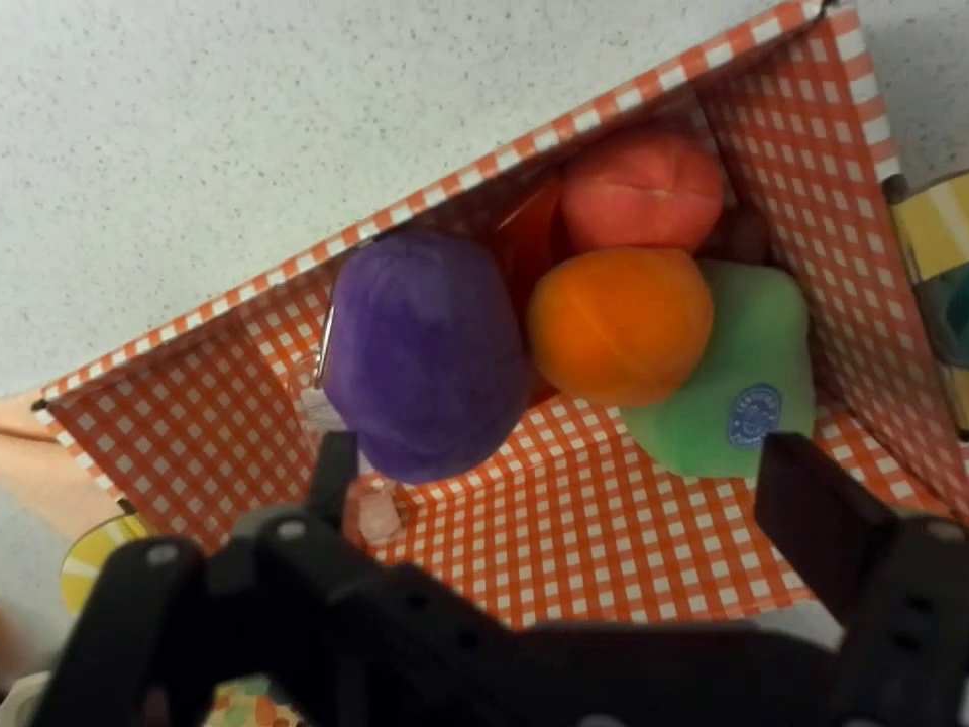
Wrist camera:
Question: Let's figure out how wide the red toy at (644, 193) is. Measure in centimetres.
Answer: 3.5 cm.

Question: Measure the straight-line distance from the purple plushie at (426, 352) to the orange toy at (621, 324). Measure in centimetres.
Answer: 6.0 cm.

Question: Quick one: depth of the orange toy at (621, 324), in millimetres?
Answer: 216 mm.

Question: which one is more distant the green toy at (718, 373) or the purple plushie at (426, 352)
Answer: The green toy.

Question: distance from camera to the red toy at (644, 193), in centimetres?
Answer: 22.5 cm.

